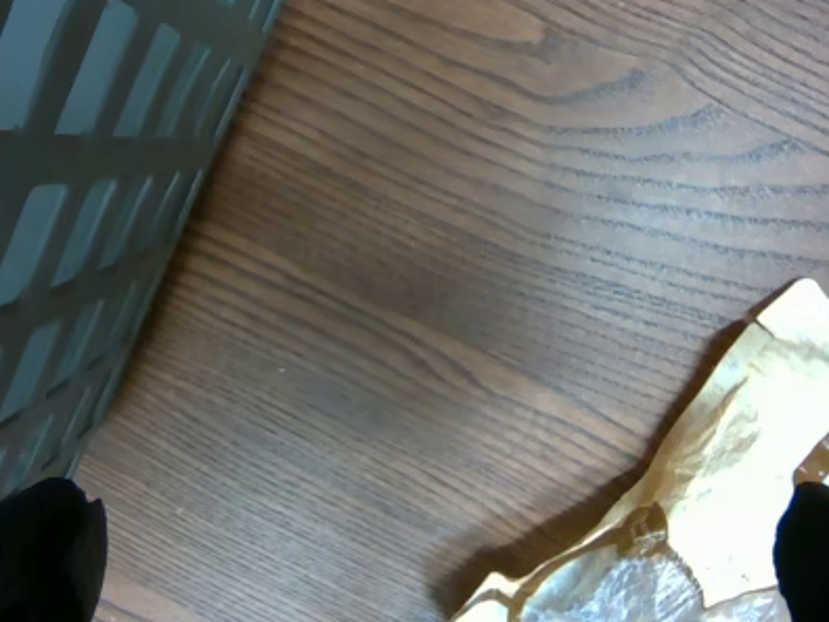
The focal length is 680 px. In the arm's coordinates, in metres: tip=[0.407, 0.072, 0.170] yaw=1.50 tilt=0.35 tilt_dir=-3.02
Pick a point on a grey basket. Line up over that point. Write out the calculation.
Grey basket: at (3, 47)
Spot straight below the gripper: (446, 314)
Gap right in the image: about -0.058 m
Gap up in the image: about 0.065 m
Image right, in the arm's axes = (cos(yaw), sin(yaw)) = (cos(1.50), sin(1.50)) = (0.071, 0.997)
Image up, in the arm's axes = (-sin(yaw), cos(yaw)) = (-0.997, 0.071)
Move = gap right * image right + gap up * image up = -0.058 * (0.071, 0.997) + 0.065 * (-0.997, 0.071) = (-0.069, -0.053) m
Target = tip + move = (0.407, 0.072) + (-0.069, -0.053) = (0.338, 0.019) m
Length of the move = sqrt((-0.069)^2 + (-0.053)^2) = 0.087 m
Lined up to begin with (within 0.02 m)? 0.087 >= 0.02, so no
